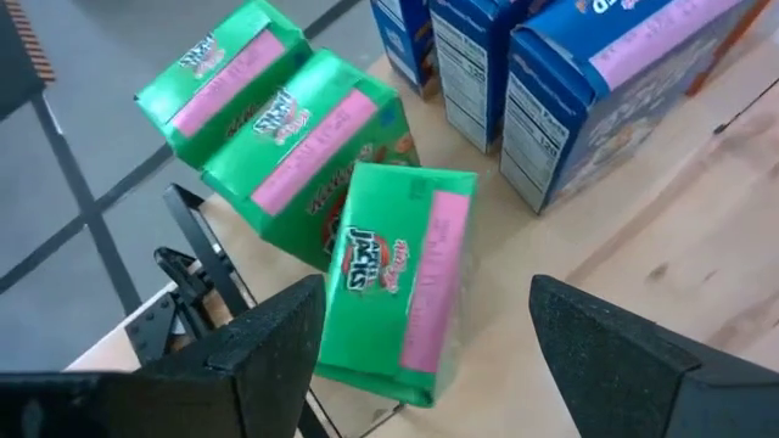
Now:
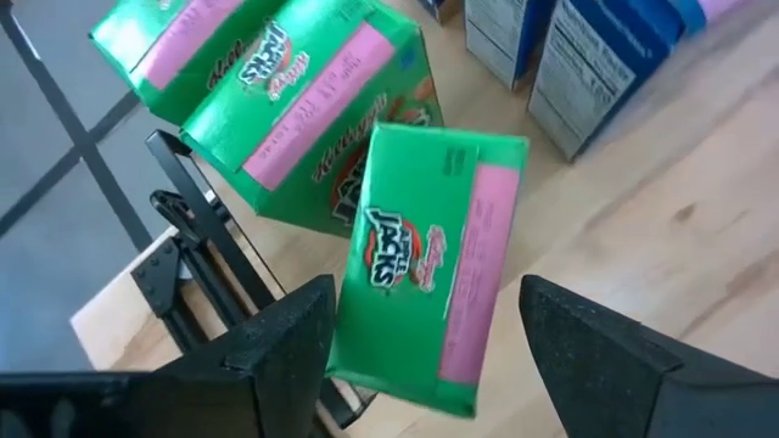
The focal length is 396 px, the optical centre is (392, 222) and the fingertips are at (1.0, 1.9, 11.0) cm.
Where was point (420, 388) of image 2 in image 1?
[383, 376]
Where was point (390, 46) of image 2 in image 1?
[374, 106]
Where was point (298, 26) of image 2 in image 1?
[303, 90]
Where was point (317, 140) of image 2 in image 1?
[312, 176]
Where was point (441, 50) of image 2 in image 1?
[425, 122]
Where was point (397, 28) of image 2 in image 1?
[380, 93]
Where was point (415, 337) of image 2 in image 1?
[381, 331]
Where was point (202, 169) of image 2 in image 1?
[210, 223]
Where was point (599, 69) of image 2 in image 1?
[544, 129]
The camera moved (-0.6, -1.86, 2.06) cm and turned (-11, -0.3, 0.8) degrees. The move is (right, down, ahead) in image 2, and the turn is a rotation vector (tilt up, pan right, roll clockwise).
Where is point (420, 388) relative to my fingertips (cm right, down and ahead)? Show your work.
In image 1: (383, 376)
Lens distortion: small
Corrected for the turn = (383, 376) rotated by (11, 0.3, -0.8) degrees = (387, 294)
Shift in y = 294 - 388 = -94 px
Pixels from centre = 294 - 222 = 72 px
Depth = (focal length * move down - pixels from centre * move ahead) / shift = (396 * (-1.86) - 72 * 2.06) / (-94) = (-736.56 - 148.32) / (-94) = -884.88 / (-94) = 9.4 cm
Right of the camera = (x - centre x) * depth / focal length = (420 - 392) * 9.4 / 396 = 0.7 cm
Down from the camera = (y - centre y) * depth / focal length = (388 - 222) * 9.4 / 396 = 3.9 cm
Offset = (right, down, depth) - fingertips = (0.7, 3.9, 9.4) - (1.0, 1.9, 11.0) = (-0.3, 2.0, -1.6) cm
Between the fingers? maybe
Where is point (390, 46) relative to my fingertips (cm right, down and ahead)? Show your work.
In image 1: (374, 106)
Lens distortion: small
Corrected for the turn = (374, 106) rotated by (11, 0.3, -0.8) degrees = (372, 18)
Shift in y = 18 - 46 = -28 px
Pixels from centre = 18 - 222 = -204 px
Depth = (focal length * move down - pixels from centre * move ahead) / shift = (396 * (-1.86) - (-204) * 2.06) / (-28) = (-736.56 - (-420.24)) / (-28) = -316.32 / (-28) = 11.3 cm
Right of the camera = (x - centre x) * depth / focal length = (390 - 392) * 11.3 / 396 = -0.1 cm
Down from the camera = (y - centre y) * depth / focal length = (46 - 222) * 11.3 / 396 = -5.0 cm
Offset = (right, down, depth) - fingertips = (-0.1, -5.0, 11.3) - (1.0, 1.9, 11.0) = (-1.1, -6.9, 0.3) cm
Between the fingers? no
